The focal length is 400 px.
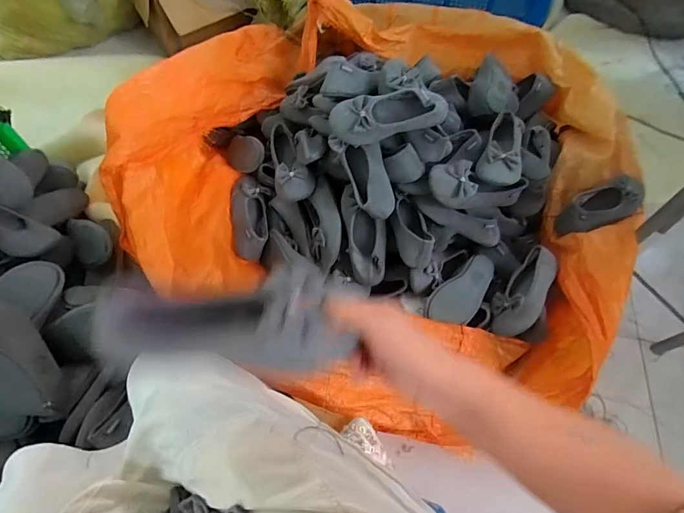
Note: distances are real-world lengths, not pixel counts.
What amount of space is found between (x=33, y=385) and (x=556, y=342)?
1.044 meters

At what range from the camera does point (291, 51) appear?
4.432 feet

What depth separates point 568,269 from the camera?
0.886 m

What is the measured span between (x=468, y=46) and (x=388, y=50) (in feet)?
0.753

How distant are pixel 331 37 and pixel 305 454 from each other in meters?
1.370

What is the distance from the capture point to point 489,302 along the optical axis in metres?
0.898

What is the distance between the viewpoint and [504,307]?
0.865 meters

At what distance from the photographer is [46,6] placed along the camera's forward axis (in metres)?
1.264

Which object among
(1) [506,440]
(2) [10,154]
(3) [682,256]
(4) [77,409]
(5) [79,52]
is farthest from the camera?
(5) [79,52]

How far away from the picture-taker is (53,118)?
117.5 centimetres

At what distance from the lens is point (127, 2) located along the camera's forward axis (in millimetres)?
1430

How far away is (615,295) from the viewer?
82.5 cm

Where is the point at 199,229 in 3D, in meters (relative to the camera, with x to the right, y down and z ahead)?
(-0.330, -0.063, 0.937)

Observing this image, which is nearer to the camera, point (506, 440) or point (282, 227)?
point (506, 440)

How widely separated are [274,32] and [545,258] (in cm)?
110.1

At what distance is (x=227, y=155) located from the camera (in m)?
1.164

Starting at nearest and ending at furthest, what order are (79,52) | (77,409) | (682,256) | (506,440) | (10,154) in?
1. (506,440)
2. (77,409)
3. (10,154)
4. (682,256)
5. (79,52)

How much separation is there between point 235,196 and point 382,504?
783 mm

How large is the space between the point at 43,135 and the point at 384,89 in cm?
94.1

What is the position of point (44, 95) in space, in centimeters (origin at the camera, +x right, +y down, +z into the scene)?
(-90.9, -49.3, 123.9)

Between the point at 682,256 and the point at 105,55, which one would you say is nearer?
the point at 682,256

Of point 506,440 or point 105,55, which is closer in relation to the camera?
point 506,440

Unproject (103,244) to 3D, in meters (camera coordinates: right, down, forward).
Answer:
(-0.511, -0.025, 0.864)
